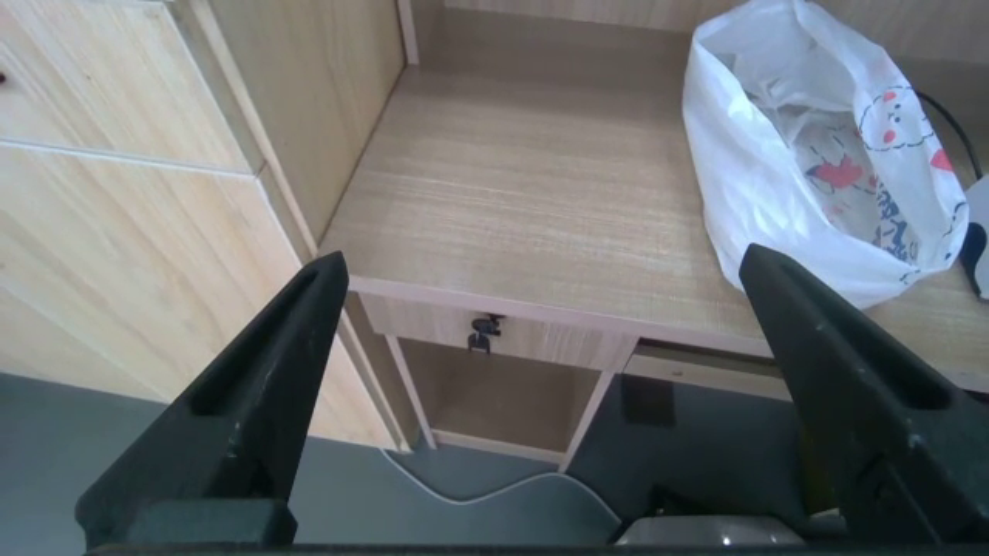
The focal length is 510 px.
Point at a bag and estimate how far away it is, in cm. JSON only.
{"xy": [829, 183], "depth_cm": 52.4}
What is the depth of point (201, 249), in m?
0.470
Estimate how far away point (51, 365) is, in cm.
94.4
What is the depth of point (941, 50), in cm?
64.7
